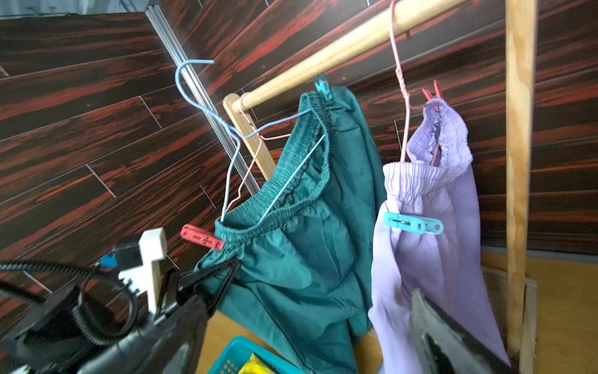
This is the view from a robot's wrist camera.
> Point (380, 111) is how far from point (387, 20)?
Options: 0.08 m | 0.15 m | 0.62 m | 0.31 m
0.31 m
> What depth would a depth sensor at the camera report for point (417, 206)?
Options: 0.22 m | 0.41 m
0.22 m
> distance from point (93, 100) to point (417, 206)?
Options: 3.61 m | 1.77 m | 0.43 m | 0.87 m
0.87 m
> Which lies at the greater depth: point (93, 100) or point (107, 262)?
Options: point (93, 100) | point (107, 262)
point (93, 100)
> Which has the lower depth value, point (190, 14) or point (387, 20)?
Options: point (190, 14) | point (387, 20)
point (387, 20)
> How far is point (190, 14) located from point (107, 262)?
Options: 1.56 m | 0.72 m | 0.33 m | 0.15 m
0.72 m
